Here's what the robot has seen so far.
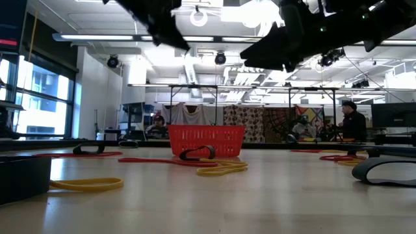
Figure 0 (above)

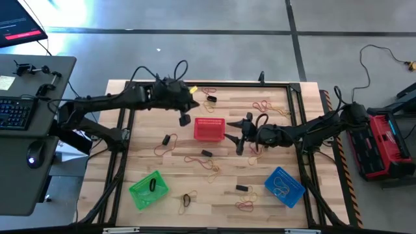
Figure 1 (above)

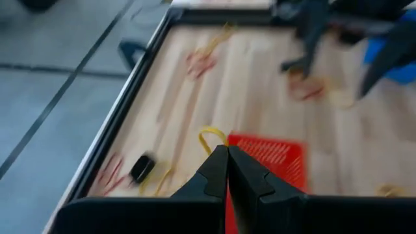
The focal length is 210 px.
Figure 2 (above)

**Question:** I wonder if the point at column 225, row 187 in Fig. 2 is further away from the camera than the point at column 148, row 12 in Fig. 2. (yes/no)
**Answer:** No

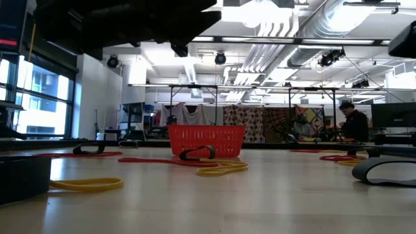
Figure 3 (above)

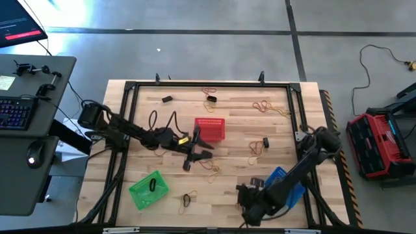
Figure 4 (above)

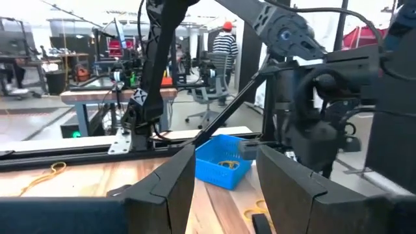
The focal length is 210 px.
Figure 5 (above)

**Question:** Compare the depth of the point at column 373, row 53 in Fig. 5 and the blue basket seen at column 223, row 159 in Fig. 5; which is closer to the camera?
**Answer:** The point at column 373, row 53 in Fig. 5

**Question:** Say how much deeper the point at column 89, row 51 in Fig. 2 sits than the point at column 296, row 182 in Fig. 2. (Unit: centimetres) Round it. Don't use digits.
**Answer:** One hundred eighty centimetres

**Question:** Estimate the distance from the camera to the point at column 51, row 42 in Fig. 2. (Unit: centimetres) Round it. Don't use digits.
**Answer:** Two hundred twenty-four centimetres

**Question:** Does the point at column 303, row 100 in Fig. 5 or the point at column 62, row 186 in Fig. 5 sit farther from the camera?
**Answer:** The point at column 62, row 186 in Fig. 5

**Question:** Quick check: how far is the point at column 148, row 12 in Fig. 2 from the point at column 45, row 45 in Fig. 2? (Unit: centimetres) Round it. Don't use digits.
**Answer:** One hundred fifteen centimetres

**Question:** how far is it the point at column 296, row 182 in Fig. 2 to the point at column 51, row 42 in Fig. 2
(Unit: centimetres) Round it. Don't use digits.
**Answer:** Two hundred eighty-two centimetres

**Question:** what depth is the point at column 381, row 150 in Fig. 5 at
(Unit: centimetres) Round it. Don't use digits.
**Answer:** One hundred eighty-seven centimetres

